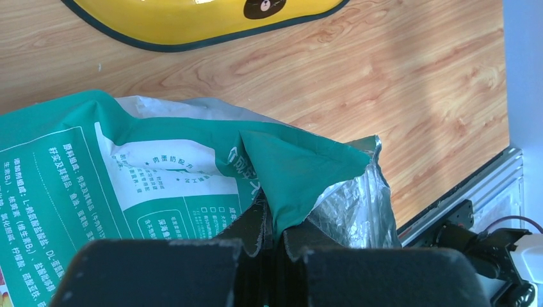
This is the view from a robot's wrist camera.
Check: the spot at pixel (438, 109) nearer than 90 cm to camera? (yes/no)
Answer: Yes.
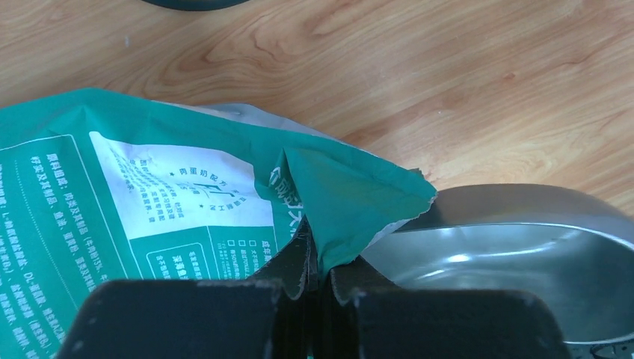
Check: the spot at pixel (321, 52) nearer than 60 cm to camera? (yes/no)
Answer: Yes.
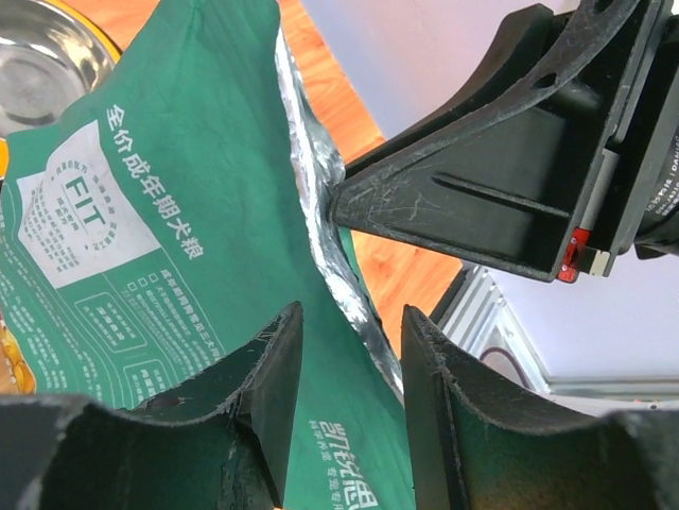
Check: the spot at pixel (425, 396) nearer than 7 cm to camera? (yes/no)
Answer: No.
